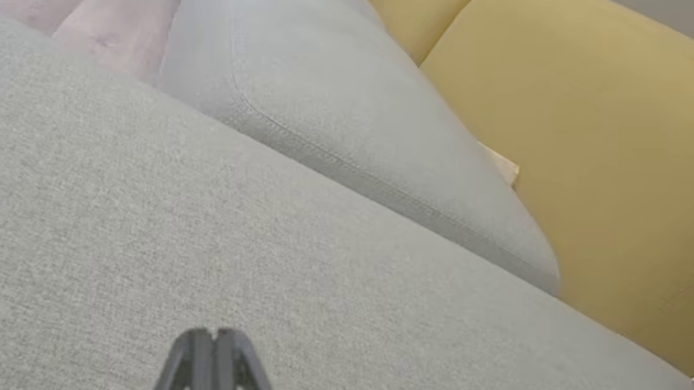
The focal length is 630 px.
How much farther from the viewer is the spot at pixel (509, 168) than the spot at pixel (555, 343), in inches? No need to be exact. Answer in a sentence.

It's 28 inches farther away.

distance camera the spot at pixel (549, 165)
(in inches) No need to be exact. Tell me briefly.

Looks like 46 inches.

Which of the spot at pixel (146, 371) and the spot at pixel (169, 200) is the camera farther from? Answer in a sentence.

I'd go with the spot at pixel (169, 200).

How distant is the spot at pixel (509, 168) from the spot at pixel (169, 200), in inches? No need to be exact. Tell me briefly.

roughly 38 inches

